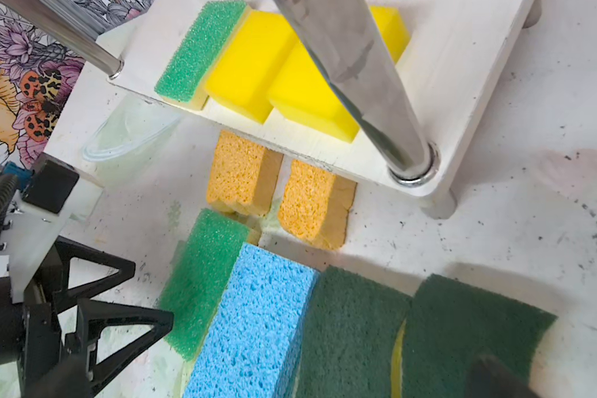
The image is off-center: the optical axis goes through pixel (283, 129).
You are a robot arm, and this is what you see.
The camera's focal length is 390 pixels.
Estimate the position of the blue sponge with respect to the gripper's fingertips: three numbers x, y, z in cm, camera axes x right, y down, z forward. (-2.3, 9.3, 18.3)
